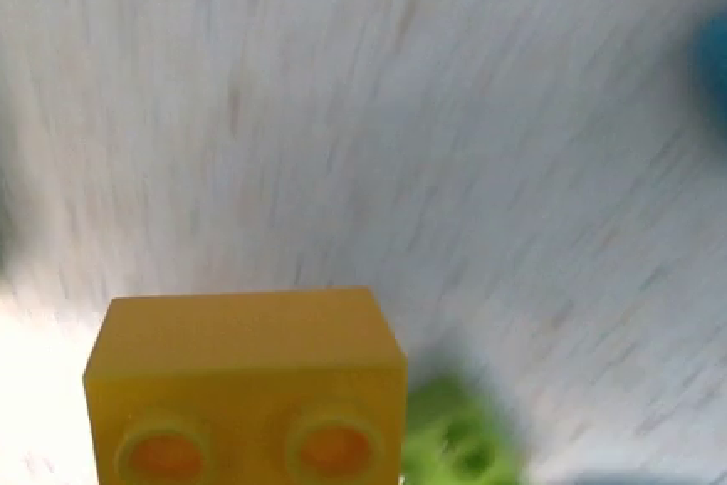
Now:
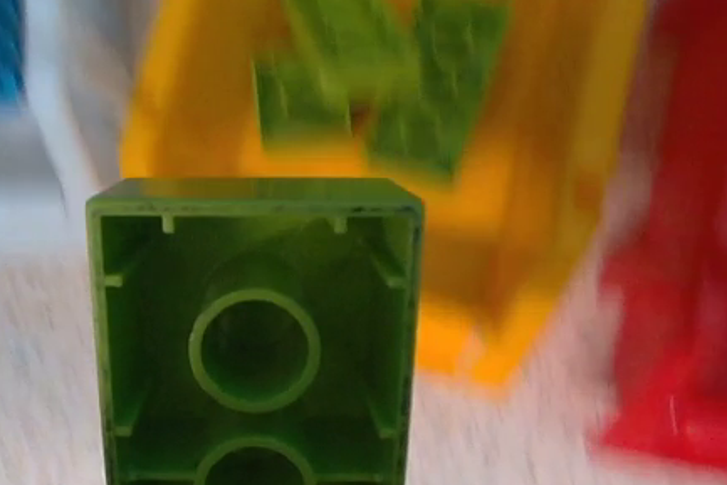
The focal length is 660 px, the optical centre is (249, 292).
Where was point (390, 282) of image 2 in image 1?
moved
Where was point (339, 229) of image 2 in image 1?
moved
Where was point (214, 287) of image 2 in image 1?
moved
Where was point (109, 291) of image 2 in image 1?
moved
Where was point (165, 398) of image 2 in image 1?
moved
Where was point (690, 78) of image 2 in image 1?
out of view
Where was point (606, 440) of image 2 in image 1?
out of view
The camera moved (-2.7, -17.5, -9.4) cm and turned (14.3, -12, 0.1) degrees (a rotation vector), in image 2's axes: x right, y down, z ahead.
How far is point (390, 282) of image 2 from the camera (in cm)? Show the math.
Same point in image 1: it moved, so can't triangulate
Depth ≈ 6.1 cm
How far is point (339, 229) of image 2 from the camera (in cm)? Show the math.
Same point in image 1: it moved, so can't triangulate
Depth ≈ 6.0 cm
